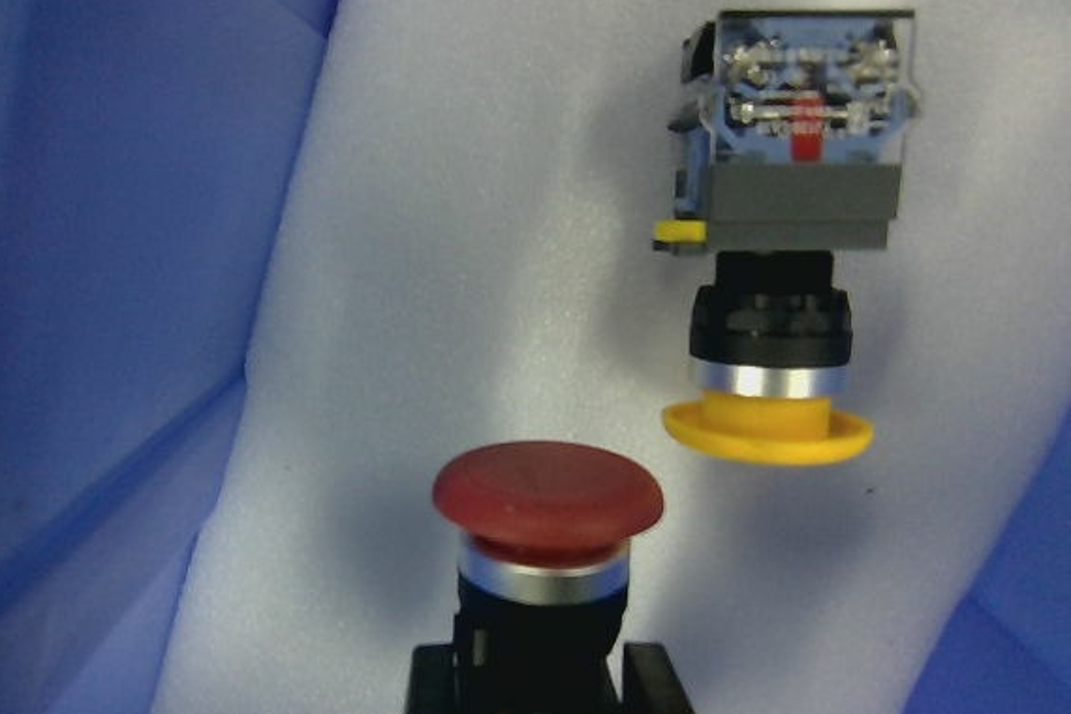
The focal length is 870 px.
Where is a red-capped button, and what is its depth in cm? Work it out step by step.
Position in the image: (542, 502)
Endpoints: (434, 503), (662, 503)
Span in the image = 662 − 434 = 228 px
Real span ≈ 3.8 cm
Depth = focal length × real span ÷ span in the image = 870 × 3.8 ÷ 228 = 14.5 cm
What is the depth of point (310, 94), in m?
0.175
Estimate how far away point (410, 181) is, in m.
0.180
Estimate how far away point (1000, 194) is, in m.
0.180
